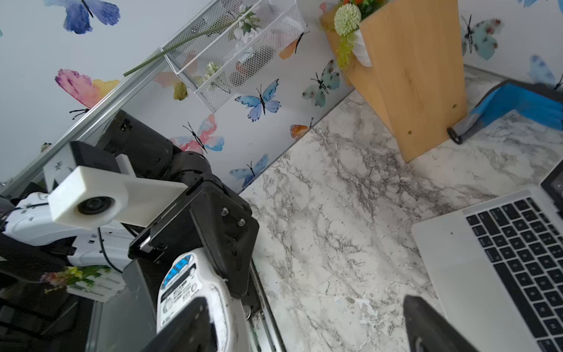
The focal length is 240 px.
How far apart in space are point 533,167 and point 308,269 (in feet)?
1.51

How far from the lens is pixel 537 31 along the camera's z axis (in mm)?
418

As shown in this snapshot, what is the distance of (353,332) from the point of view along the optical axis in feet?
1.36

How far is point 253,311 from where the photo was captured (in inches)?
21.09

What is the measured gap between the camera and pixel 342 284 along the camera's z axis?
46.9cm

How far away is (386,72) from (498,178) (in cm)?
27.8

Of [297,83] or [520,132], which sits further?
[297,83]

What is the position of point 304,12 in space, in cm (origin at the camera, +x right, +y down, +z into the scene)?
(6.7, -42.1, 65.8)

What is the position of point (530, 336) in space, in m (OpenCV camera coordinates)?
(0.335, 0.201, 0.292)

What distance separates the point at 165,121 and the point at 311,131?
0.42 meters

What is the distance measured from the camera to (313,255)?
1.755ft

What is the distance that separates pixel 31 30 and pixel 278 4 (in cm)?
47.4

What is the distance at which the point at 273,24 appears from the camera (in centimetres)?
48.0

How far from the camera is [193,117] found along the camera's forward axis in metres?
0.69

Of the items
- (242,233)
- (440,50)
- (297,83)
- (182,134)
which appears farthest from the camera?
(297,83)

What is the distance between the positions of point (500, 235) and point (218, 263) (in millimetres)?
448

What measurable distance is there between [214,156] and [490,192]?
0.70 metres

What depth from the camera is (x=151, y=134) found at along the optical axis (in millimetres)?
266

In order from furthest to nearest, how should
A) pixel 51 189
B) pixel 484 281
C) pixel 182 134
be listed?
1. pixel 182 134
2. pixel 484 281
3. pixel 51 189

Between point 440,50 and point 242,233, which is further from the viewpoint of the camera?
point 440,50

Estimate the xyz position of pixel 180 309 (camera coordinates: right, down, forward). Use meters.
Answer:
(-0.067, 0.083, 0.166)

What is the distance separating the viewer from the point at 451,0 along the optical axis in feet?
1.15

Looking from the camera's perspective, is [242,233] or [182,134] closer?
[242,233]
